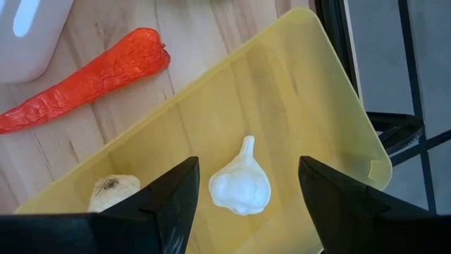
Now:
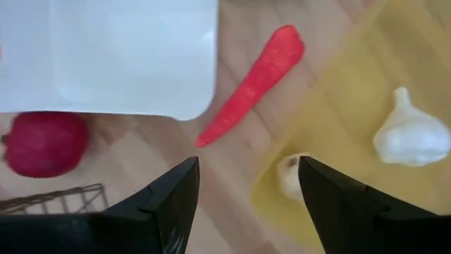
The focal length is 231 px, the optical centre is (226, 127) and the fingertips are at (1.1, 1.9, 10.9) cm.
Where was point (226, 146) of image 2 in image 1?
[37, 141]
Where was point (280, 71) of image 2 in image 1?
[128, 75]
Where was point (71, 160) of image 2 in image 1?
out of view
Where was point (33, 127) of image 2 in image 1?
out of view
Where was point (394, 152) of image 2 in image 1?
[219, 198]
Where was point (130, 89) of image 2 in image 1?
out of view
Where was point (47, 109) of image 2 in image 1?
out of view
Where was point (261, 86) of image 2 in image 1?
[102, 83]
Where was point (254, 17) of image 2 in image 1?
[127, 6]
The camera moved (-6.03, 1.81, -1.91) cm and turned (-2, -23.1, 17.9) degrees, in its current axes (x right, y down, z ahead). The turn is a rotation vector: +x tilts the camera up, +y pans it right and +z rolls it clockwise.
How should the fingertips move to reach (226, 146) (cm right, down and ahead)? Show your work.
Same point in image 1: (37, 141)
Lens distortion: small
Without the rotation = (37, 141) rotated by (2, 23.1, -17.9) degrees = (167, 165)
Parallax in x = 167 - 226 = -59 px
Pixels from centre = 167 - 226 = -59 px
Depth = (focal length * move right - pixels from centre * move ahead) / parallax = (231 * (-6.03) - (-59) * (-1.91)) / (-59) = (-1392.93 - 112.69) / (-59) = -1505.62 / (-59) = 25.5 cm
Right of the camera = (x - centre x) * depth / focal length = (226 - 226) * 25.5 / 231 = 0.0 cm
Down from the camera = (y - centre y) * depth / focal length = (146 - 127) * 25.5 / 231 = 2.1 cm
From the fingertips = (right, down, depth) - fingertips = (0.0, 2.1, 25.5) - (1.1, 1.9, 10.9) = (-1.1, 0.2, 14.6) cm
Between the fingers? no
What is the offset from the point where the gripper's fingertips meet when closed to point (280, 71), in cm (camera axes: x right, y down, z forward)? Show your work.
Same point in image 1: (128, 75)
Lens distortion: small
Without the rotation = (128, 75) rotated by (2, 23.1, -17.9) degrees = (214, 88)
Parallax in x = 214 - 280 = -66 px
Pixels from centre = 214 - 226 = -12 px
Depth = (focal length * move right - pixels from centre * move ahead) / parallax = (231 * (-6.03) - (-12) * (-1.91)) / (-66) = (-1392.93 - 22.92) / (-66) = -1415.85 / (-66) = 21.5 cm
Right of the camera = (x - centre x) * depth / focal length = (280 - 226) * 21.5 / 231 = 5.0 cm
Down from the camera = (y - centre y) * depth / focal length = (71 - 127) * 21.5 / 231 = -5.2 cm
From the fingertips = (right, down, depth) - fingertips = (5.0, -5.2, 21.5) - (1.1, 1.9, 10.9) = (3.9, -7.1, 10.6) cm
Between the fingers? no
